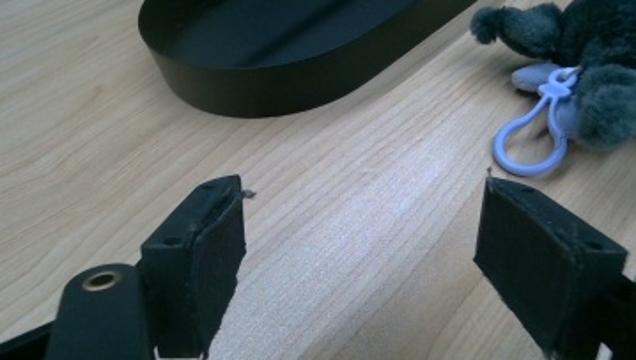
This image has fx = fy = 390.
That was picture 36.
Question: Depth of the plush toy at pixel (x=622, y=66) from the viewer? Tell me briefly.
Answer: It's about 14.2 cm away.

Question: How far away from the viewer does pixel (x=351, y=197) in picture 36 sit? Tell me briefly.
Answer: Roughly 16.4 cm from the viewpoint.

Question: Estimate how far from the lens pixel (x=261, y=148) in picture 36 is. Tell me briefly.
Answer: Roughly 18.9 cm from the viewpoint.

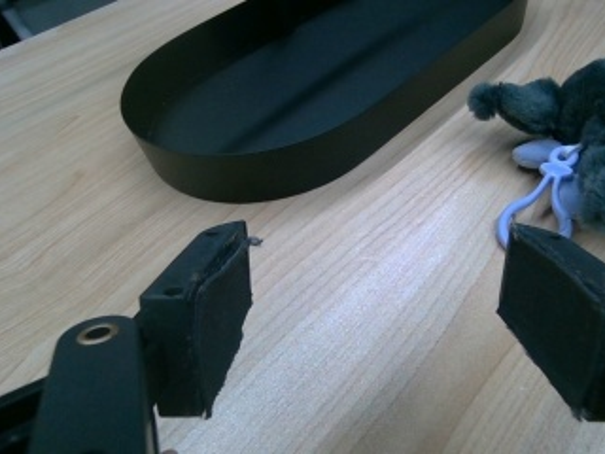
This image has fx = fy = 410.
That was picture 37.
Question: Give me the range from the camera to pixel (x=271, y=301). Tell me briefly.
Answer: 16.8 cm.

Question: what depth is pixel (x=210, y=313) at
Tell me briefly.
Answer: 7.7 cm.

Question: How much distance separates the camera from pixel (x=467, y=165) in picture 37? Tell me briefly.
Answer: It's roughly 19.7 cm from the lens.

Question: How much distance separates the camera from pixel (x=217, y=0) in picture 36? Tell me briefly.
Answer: The depth is 27.6 cm.

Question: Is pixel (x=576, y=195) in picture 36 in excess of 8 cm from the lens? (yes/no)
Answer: yes

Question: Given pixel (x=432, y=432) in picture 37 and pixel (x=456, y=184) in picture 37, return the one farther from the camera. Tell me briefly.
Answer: Pixel (x=456, y=184) in picture 37 lies farther out.

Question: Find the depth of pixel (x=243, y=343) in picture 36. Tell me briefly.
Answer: 13.3 cm.

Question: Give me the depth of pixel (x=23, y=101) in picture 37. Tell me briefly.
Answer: It's 31.9 cm away.

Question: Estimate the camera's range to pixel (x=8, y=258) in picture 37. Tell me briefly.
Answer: Estimated at 21.2 cm.

